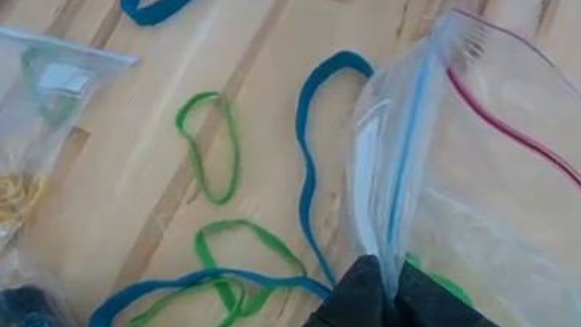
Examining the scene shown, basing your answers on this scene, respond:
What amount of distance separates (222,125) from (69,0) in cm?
17.9

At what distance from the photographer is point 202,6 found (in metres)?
0.346

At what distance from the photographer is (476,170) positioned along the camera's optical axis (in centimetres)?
25.1

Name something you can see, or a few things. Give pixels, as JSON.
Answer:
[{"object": "clear plastic bag", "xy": [545, 209]}]

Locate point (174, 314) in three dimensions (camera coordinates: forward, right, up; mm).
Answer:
(272, -65, -85)

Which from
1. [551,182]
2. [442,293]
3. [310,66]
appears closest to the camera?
[442,293]

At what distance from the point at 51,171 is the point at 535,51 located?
0.311m

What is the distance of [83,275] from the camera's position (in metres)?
0.299

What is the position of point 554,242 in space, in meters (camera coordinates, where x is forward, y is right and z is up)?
(0.227, 0.130, -0.038)

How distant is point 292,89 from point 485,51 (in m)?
0.115

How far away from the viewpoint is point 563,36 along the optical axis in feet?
0.864

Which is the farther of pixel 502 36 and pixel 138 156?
pixel 138 156

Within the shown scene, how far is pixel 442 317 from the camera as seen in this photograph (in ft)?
0.235

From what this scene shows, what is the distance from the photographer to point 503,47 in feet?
0.891

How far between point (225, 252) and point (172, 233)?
0.037 meters

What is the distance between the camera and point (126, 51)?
352 millimetres

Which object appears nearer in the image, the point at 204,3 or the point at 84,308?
the point at 84,308

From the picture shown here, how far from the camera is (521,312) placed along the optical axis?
0.220 m
